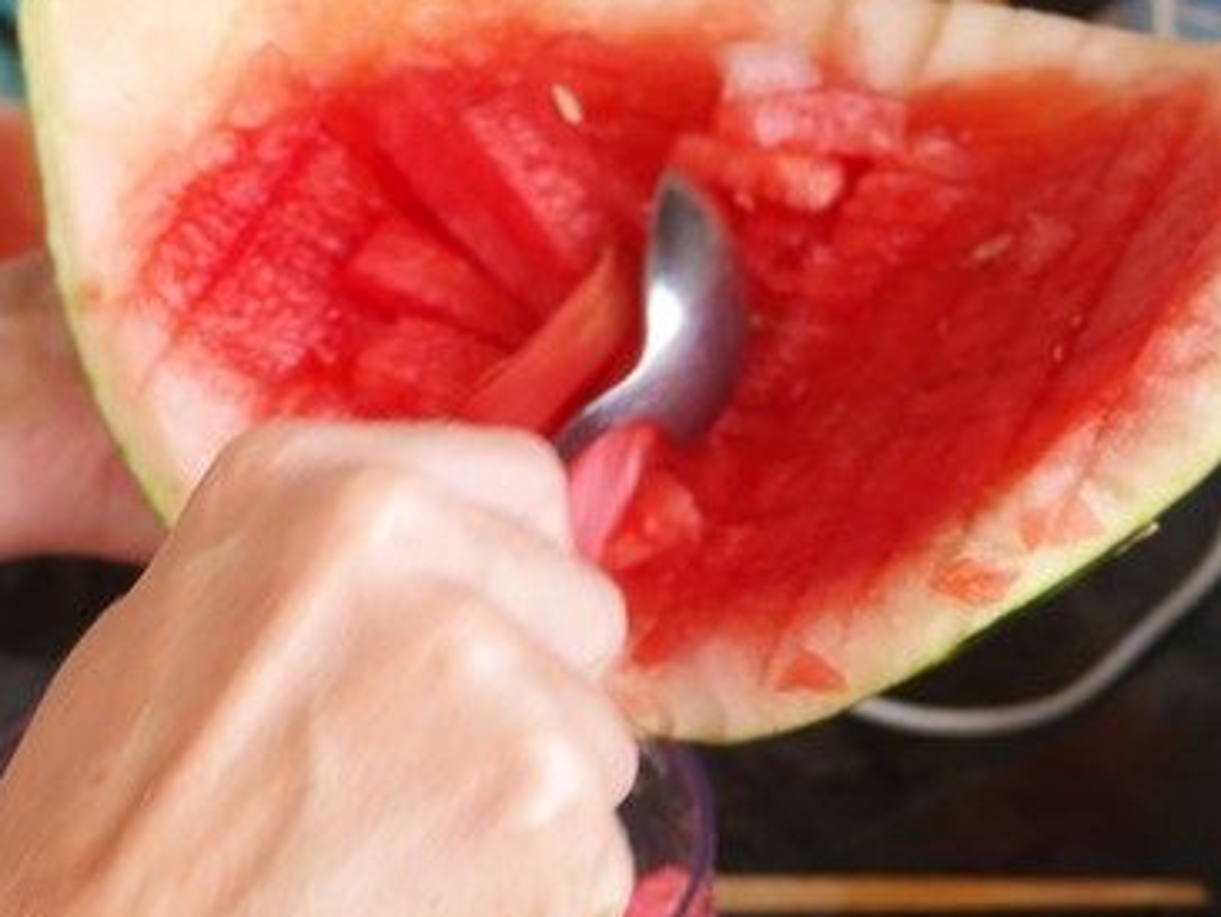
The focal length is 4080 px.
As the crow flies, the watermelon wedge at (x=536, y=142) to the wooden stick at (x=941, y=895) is 19 cm.
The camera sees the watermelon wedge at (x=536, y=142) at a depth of 77 cm.
